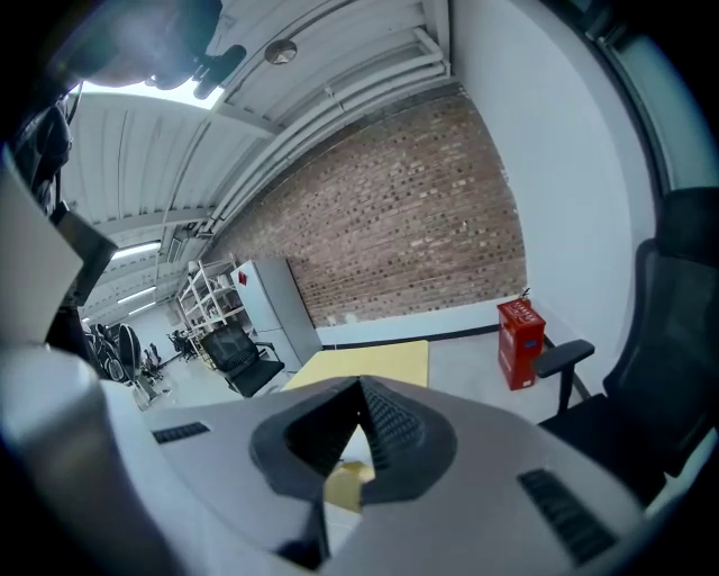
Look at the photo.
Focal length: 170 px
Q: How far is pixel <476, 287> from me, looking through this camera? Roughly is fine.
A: Maybe 145cm.
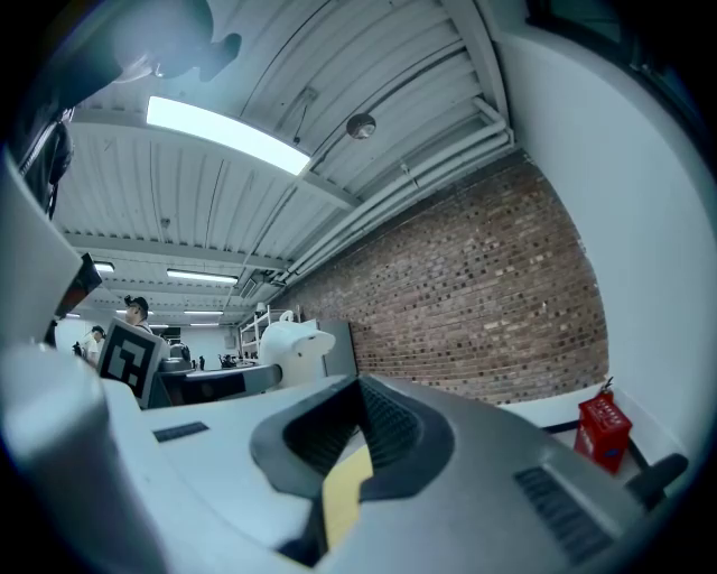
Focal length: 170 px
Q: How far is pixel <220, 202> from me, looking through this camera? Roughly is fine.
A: Maybe 142cm.
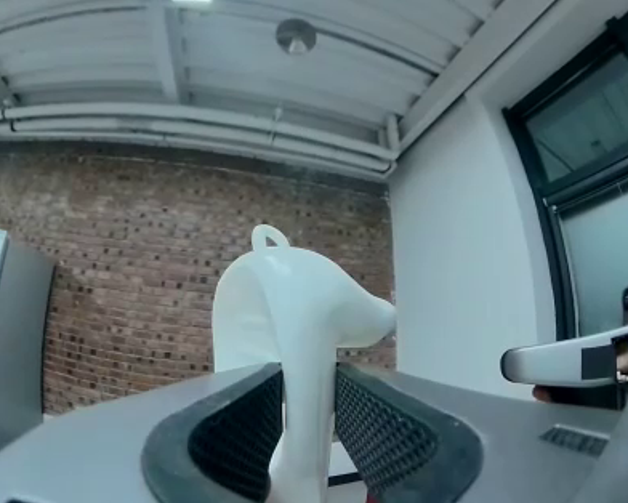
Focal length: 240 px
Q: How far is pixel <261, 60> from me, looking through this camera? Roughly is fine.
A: Maybe 132cm.
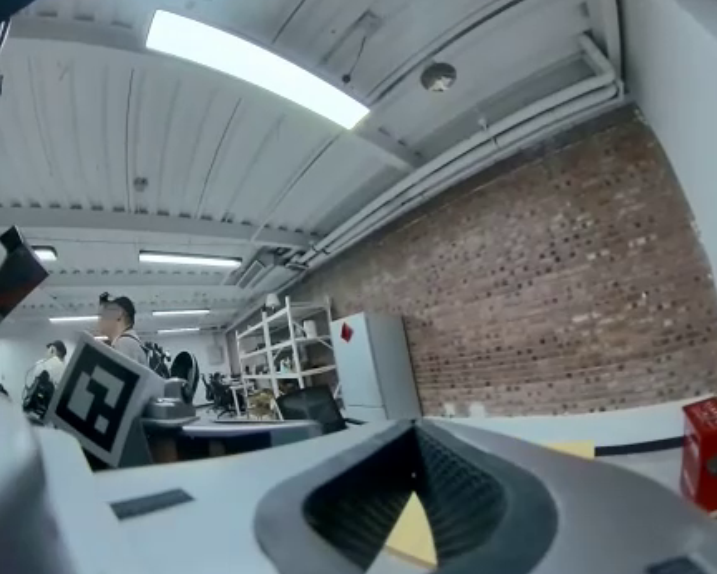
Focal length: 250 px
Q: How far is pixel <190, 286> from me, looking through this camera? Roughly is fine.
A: Maybe 415cm.
